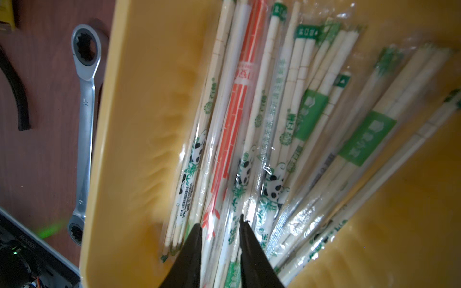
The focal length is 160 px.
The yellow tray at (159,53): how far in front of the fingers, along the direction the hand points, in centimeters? About 2.7 centimeters along the axis.
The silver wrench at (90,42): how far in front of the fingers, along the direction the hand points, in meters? Looks like 0.088 meters.
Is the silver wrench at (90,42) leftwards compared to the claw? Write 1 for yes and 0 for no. 1
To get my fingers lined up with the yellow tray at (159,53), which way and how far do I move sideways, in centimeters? My estimate is 3.3 centimeters to the left.
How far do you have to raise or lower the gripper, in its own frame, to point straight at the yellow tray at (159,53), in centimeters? It's 8.9 centimeters up.
